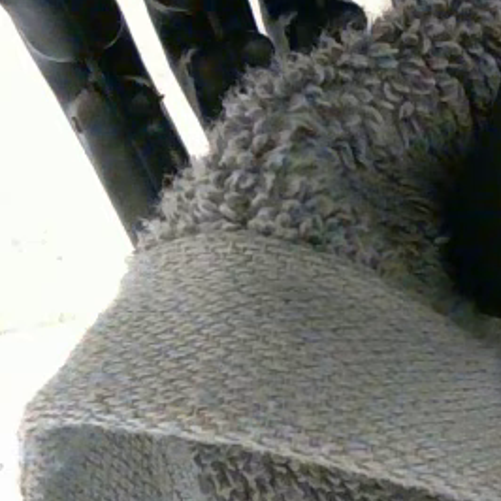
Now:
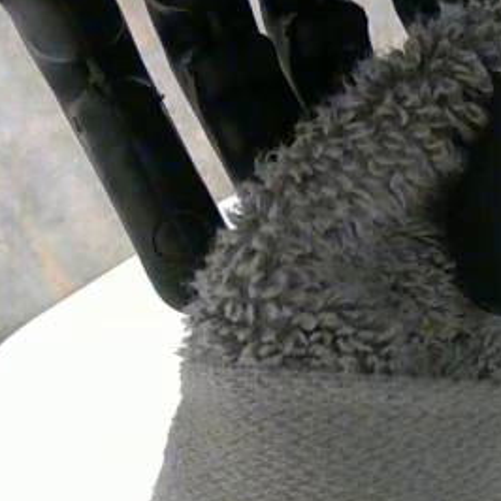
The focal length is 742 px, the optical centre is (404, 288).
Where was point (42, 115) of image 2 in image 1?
[81, 164]
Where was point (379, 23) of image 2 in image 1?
hidden
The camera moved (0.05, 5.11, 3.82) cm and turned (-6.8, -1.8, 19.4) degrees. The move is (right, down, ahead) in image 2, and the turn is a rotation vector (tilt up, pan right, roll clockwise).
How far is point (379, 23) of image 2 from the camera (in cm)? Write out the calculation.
Same point in image 1: hidden, so can't triangulate
Depth by eye ~ 60.1 cm
